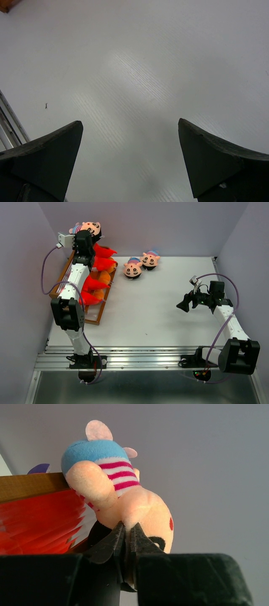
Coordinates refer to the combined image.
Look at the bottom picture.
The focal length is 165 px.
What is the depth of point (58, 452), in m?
0.369
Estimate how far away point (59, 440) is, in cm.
35.3
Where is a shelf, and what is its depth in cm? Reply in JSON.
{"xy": [29, 486], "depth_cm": 14.5}
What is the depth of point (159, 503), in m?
0.158
